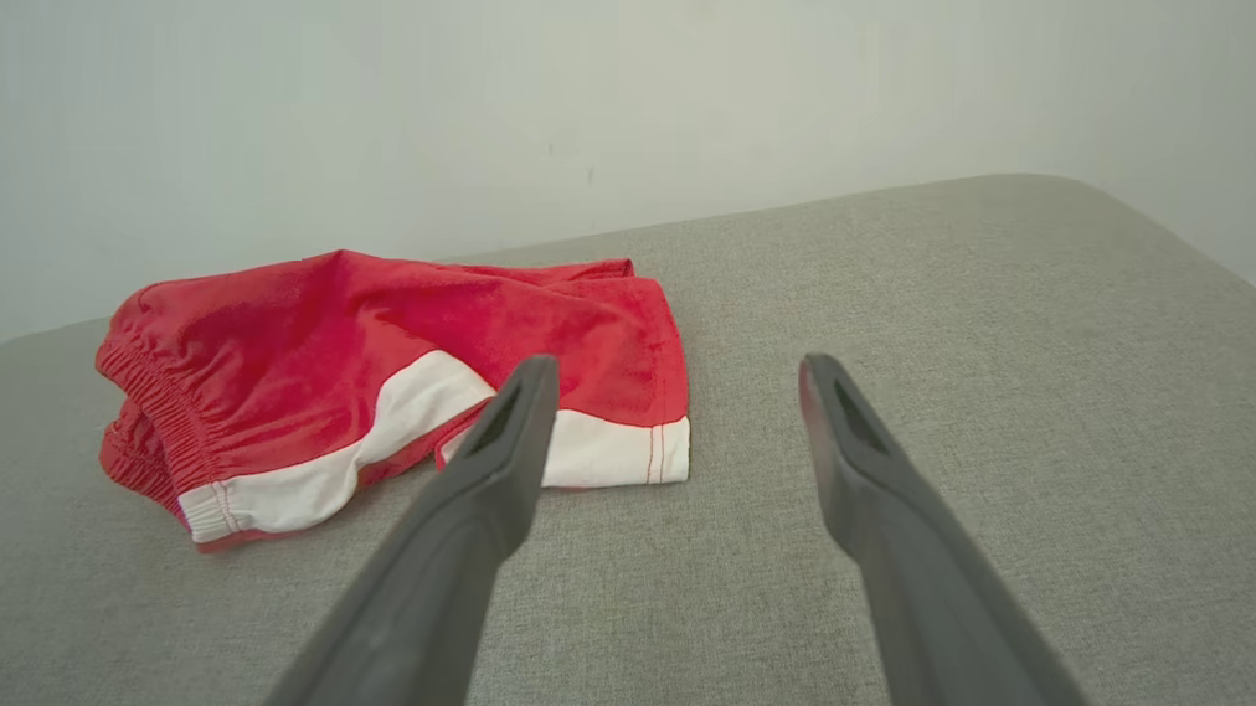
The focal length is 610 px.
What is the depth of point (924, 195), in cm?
48.5
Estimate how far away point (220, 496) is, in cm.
24.8
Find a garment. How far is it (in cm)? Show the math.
Pixel: (376, 359)
Opposite edges: (110, 426), (681, 340)
Span in the image = √((681 − 110)² + (426 − 340)²) = 577 px
True span ≈ 26.5 cm
Depth = focal length × true span ÷ span in the image = 610 × 26.5 ÷ 577 = 28.0 cm
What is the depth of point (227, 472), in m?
0.25
